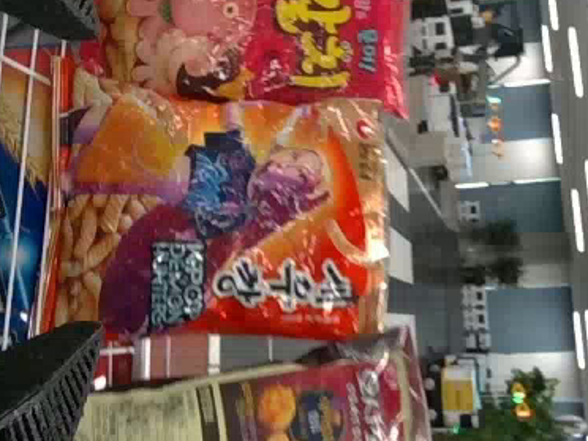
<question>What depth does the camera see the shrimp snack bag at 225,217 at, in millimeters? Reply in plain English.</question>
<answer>The shrimp snack bag at 225,217 appears at a camera distance of 367 millimeters.</answer>
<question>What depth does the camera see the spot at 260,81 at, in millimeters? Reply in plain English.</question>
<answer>The spot at 260,81 appears at a camera distance of 411 millimeters.</answer>
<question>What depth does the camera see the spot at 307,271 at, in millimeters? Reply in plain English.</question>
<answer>The spot at 307,271 appears at a camera distance of 378 millimeters.</answer>
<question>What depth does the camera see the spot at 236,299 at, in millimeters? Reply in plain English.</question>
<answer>The spot at 236,299 appears at a camera distance of 368 millimeters.</answer>
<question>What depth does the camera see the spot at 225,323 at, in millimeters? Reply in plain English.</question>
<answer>The spot at 225,323 appears at a camera distance of 369 millimeters.</answer>
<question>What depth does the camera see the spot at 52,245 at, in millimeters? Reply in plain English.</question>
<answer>The spot at 52,245 appears at a camera distance of 363 millimeters.</answer>
